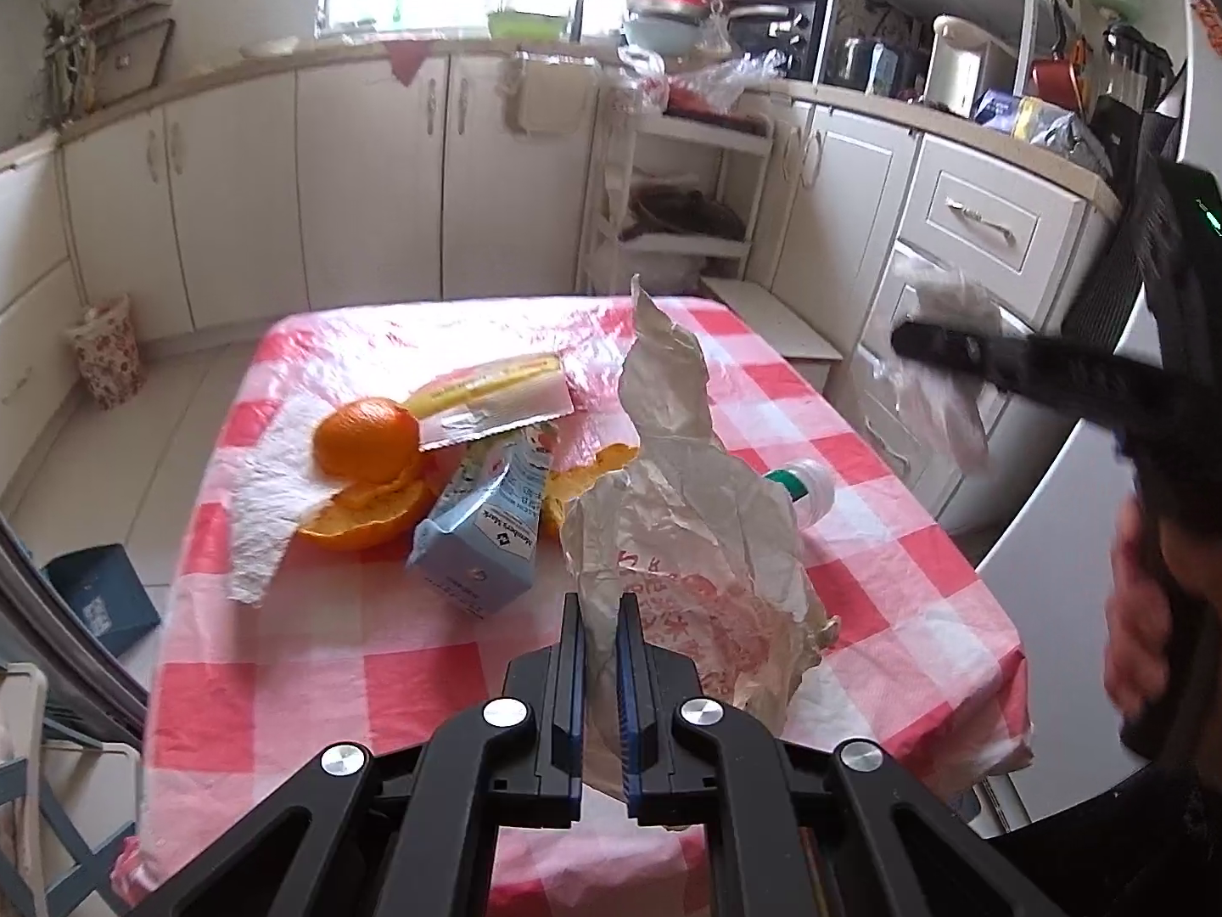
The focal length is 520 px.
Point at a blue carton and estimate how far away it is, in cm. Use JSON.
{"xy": [481, 546], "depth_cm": 20.7}
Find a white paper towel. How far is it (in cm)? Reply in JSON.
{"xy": [265, 512], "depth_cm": 22.8}
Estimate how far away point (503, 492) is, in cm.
22.4
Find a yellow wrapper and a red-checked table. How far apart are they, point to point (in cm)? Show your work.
Yellow wrapper: pixel (494, 402), depth ≈ 24.8 cm
Red-checked table: pixel (426, 690), depth ≈ 20.6 cm
Gap across the image ≈ 13.1 cm
Depth gap = 24.8 - 20.6 = 4.2 cm
Total distance = √(gap across the image² + depth gap²) = √(13.1² + 4.2²) = 13.8 cm
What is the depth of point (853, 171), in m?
0.80
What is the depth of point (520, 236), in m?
1.23
